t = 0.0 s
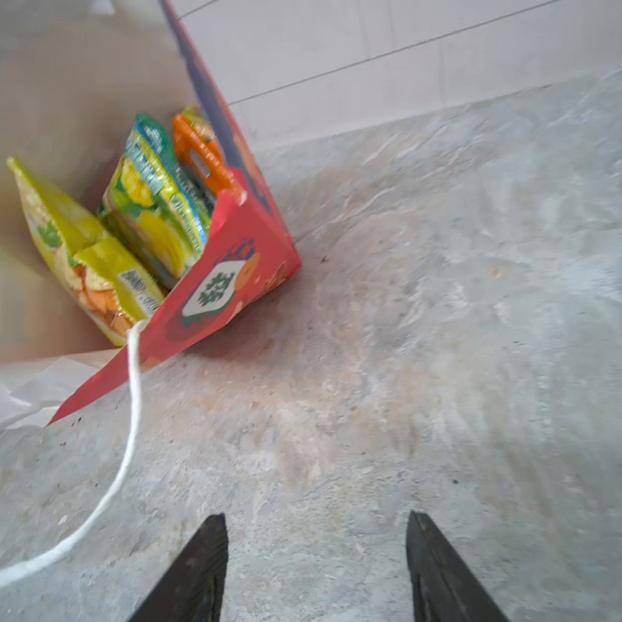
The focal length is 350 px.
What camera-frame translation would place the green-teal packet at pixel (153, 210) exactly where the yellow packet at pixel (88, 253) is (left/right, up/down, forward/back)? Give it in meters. left: 0.036m, down: 0.033m, back: 0.018m
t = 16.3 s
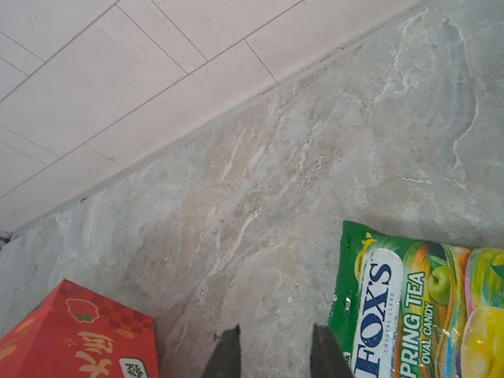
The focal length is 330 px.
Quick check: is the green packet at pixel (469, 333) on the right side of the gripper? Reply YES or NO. YES
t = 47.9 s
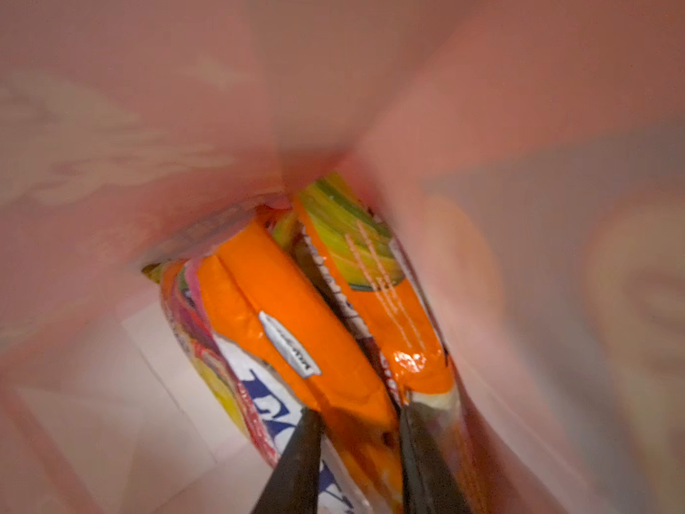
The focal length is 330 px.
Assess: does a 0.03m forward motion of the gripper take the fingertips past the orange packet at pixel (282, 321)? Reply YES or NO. YES
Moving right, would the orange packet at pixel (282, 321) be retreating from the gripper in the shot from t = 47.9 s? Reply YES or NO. NO
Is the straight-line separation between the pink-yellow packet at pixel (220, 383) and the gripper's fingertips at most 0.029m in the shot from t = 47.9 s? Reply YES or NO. NO
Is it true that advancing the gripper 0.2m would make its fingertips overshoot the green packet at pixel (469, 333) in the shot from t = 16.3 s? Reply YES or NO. YES
